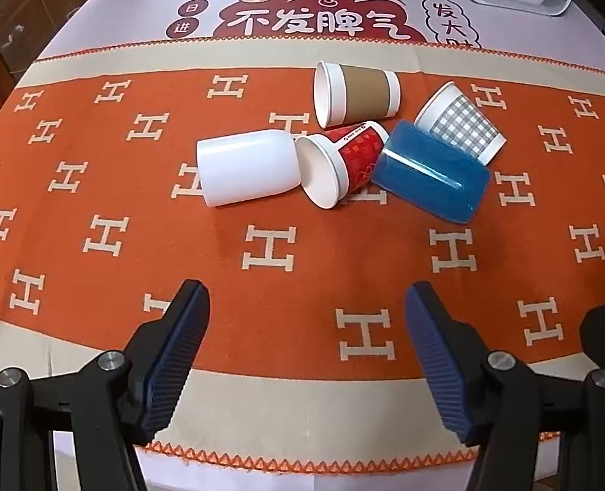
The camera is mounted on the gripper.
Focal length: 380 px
What's the depth to pixel [164, 202] (centimeters)? Number only. 37.9
Of the two, pixel [451, 153] and pixel [512, 179], which one is farther back? pixel [512, 179]
how much further is pixel [281, 123] than pixel [357, 389] from the cam
(Unit: centimeters) Number only. 12.2
Of pixel [35, 318] and pixel [160, 400], is the latter farther from the camera? Return a boolean. false
